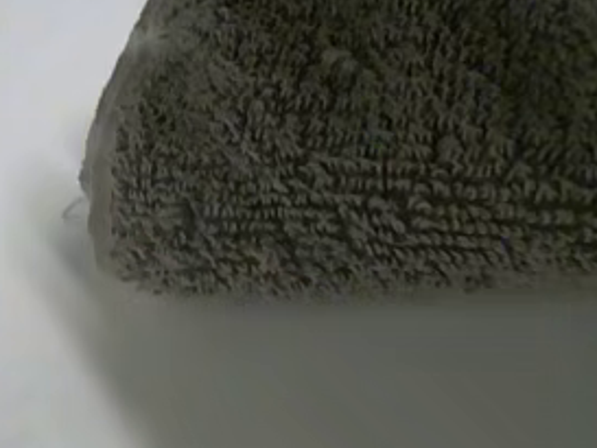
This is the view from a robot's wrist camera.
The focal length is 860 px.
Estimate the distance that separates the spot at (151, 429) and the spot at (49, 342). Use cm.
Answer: 4.3
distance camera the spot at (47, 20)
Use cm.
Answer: 32.2
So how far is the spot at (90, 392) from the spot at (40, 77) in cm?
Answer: 15.4
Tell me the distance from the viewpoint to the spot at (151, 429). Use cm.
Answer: 14.9
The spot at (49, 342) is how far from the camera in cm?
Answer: 18.0
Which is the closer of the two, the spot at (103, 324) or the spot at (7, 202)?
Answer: spot at (103, 324)
